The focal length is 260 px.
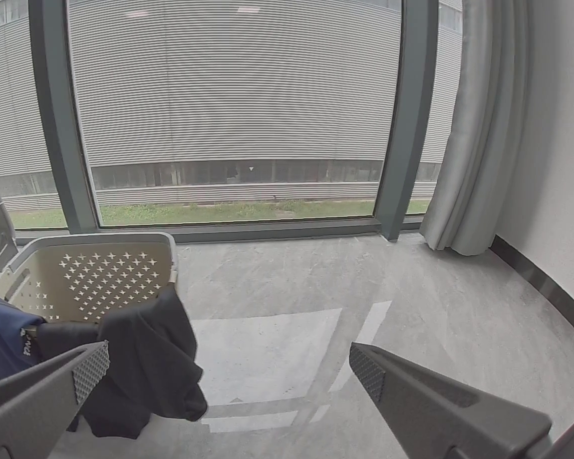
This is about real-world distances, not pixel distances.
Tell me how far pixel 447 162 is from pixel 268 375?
1130 millimetres

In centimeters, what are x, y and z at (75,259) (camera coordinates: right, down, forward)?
(-50.1, 8.1, 49.4)

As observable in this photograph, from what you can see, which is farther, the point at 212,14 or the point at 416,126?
the point at 416,126

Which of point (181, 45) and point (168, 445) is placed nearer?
point (168, 445)

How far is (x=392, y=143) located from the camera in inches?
47.99

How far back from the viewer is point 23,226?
88.8cm

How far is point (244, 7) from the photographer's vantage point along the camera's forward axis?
0.780 meters

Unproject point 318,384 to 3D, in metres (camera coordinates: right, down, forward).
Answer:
(0.096, 0.402, 0.638)

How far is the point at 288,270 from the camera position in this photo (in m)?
1.046

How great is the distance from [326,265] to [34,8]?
148.6 centimetres

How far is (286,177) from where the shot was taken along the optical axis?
119.2 cm

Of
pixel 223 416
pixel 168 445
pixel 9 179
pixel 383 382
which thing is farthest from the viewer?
pixel 9 179

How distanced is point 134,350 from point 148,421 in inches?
11.26

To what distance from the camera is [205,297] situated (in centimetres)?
85.4

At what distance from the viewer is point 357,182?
1314 mm

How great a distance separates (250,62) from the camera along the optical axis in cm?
89.5

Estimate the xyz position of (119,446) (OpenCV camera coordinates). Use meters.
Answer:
(-0.330, 0.491, 0.393)

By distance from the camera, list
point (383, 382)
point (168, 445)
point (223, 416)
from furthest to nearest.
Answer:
point (223, 416) → point (168, 445) → point (383, 382)

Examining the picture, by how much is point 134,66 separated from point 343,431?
132.5 cm

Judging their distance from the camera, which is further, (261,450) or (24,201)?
(24,201)

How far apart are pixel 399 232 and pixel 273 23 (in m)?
1.178

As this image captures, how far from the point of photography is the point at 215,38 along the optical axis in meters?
0.809

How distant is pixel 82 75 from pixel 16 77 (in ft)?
1.022
